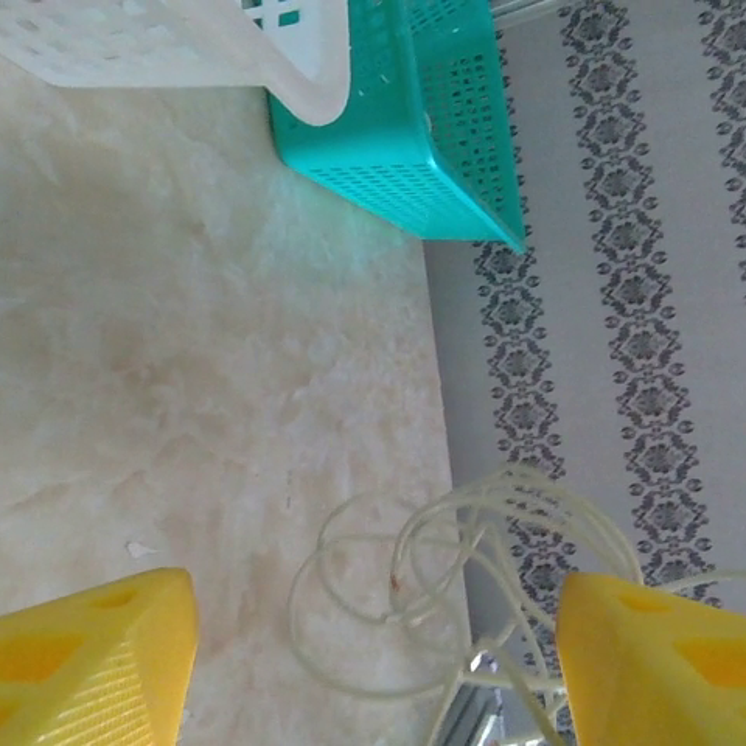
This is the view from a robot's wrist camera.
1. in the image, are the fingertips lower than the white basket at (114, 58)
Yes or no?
Yes.
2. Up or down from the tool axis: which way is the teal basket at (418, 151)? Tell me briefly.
You'd move up.
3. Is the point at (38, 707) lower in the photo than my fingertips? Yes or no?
Yes.
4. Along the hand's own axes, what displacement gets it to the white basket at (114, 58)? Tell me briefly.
0.083 metres to the left, 0.079 metres up and 0.145 metres forward.
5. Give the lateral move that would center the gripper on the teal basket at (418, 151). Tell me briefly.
Estimate: 0.022 metres to the right.
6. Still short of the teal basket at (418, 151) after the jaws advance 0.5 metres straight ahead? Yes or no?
no
